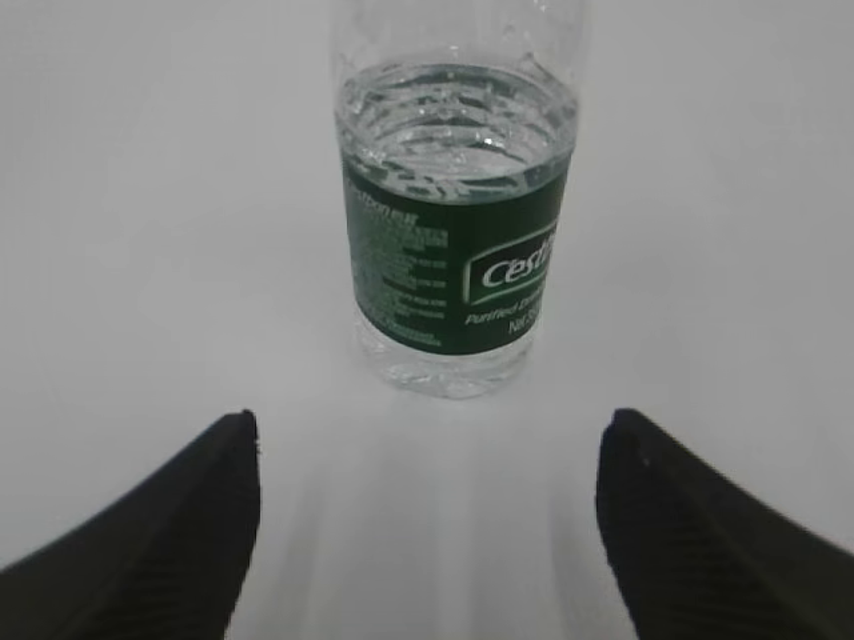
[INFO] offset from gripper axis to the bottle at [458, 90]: 9 millimetres to the right, then 55 millimetres up
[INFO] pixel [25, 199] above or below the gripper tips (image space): above
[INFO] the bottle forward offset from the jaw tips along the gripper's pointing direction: 46 millimetres
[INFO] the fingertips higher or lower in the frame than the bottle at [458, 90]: lower
